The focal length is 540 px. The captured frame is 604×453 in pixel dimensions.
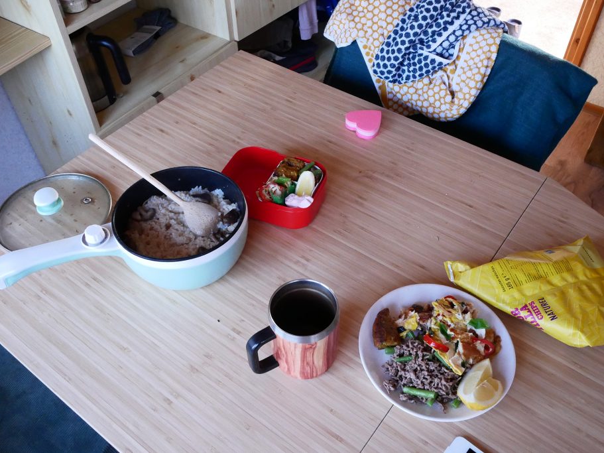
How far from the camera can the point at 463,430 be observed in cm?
77

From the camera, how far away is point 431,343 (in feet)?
2.61

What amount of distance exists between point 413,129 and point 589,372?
609 mm

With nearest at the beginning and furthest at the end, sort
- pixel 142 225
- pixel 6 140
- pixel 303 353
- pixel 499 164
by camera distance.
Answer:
pixel 303 353
pixel 142 225
pixel 499 164
pixel 6 140

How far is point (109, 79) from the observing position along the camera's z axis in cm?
167

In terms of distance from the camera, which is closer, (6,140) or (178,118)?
(178,118)

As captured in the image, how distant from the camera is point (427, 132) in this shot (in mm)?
1195

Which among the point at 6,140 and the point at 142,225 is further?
the point at 6,140

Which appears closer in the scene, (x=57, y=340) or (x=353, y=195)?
(x=57, y=340)

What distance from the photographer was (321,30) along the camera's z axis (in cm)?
244

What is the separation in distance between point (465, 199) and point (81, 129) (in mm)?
1220

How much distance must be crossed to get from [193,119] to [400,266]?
1.91 ft

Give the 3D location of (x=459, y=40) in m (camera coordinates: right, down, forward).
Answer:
(0.36, -0.43, 1.25)

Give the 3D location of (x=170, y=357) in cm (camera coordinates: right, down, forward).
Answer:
(-21, 20, 85)

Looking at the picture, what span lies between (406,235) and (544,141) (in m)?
0.50

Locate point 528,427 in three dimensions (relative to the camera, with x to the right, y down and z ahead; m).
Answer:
(0.32, 0.29, 0.77)

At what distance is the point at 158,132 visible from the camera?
1.19m

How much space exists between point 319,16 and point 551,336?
188 centimetres

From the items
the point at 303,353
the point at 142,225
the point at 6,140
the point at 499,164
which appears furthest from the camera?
the point at 6,140

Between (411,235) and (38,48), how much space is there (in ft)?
3.74

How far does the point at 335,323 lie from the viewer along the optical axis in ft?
2.46

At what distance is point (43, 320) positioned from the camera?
894mm

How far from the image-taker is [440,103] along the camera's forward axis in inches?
52.0
